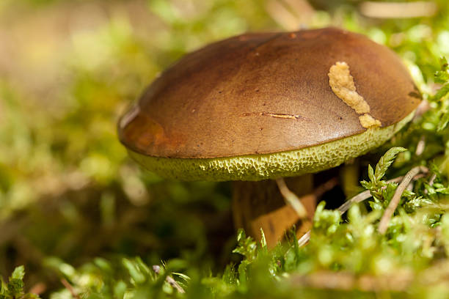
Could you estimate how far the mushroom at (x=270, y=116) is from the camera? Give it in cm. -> 11.6 cm
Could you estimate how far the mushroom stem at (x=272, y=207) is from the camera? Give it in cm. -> 14.3 cm
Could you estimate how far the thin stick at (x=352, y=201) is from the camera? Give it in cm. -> 12.5 cm
